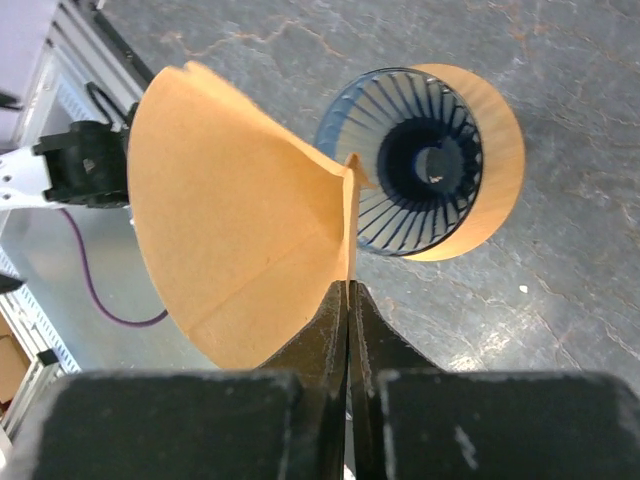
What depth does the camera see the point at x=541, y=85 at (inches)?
13.4
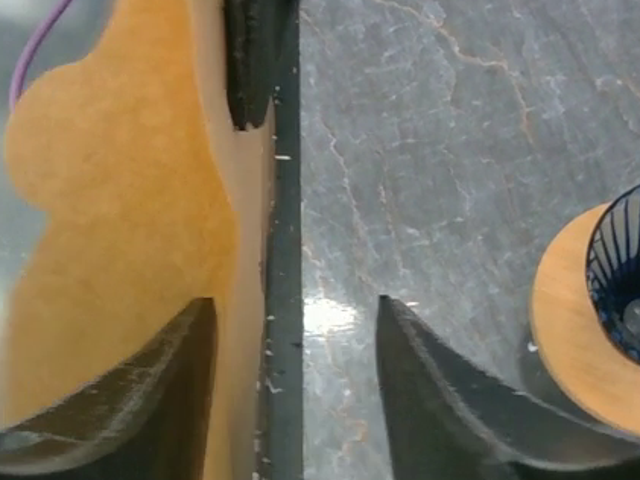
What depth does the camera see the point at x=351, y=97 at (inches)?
21.5
